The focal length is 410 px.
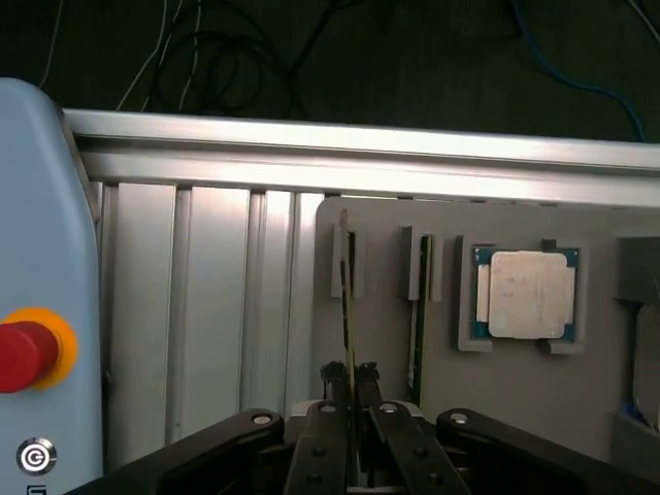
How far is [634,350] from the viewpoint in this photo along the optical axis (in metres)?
0.209

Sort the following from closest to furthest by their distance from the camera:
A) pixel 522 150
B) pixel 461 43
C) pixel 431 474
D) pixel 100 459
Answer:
pixel 431 474 → pixel 100 459 → pixel 522 150 → pixel 461 43

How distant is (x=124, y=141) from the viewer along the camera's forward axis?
0.216 m

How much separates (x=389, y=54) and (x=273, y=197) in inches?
38.17

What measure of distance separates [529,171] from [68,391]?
0.259 meters

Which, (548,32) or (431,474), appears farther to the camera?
(548,32)

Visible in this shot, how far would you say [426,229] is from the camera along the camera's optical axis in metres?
0.212

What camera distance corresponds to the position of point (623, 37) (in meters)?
1.053

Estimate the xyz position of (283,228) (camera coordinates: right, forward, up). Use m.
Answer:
(-0.025, 0.219, 0.013)

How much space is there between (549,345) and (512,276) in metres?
0.042

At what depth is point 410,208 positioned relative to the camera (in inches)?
8.39

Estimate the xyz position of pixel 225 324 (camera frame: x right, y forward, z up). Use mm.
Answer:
(-56, 218, -38)

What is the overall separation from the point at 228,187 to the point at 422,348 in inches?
5.13

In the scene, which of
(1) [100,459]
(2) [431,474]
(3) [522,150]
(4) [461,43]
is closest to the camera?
(2) [431,474]

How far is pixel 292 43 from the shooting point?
1.043 metres

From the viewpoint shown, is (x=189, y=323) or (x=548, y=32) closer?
(x=189, y=323)

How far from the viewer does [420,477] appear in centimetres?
7.4

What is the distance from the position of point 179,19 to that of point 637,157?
1144 millimetres

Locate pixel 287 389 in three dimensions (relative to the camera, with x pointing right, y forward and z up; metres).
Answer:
(-0.022, 0.218, -0.074)

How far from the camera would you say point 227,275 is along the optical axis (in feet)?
0.715

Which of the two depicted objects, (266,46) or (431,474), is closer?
(431,474)

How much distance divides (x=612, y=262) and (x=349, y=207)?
0.143m

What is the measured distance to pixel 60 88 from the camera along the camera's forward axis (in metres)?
1.051
